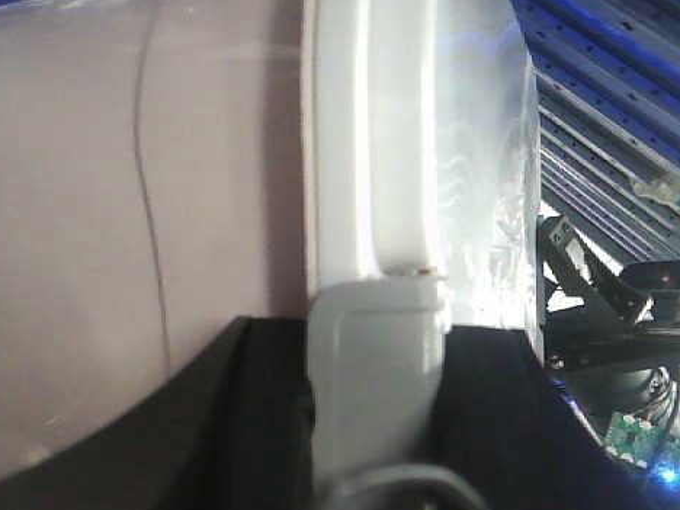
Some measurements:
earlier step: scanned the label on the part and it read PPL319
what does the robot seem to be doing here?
maybe handling something pale, but it's unclear
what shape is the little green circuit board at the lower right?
roughly rectangular
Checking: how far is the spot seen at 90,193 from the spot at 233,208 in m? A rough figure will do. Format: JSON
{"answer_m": 0.05}
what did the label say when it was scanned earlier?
PPL319
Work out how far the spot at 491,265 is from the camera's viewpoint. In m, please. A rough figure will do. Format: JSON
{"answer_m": 0.19}
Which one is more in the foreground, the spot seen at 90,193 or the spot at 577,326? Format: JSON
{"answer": "spot seen at 90,193"}
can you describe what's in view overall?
a big pale pinkish surface fills the left side, with a shiny white ridged piece running down the middle and dark, blurry parts along the bottom. on the right there are blue slatted or perforated strips, some black mechanical parts and a small green circuit board with a bright blue light.
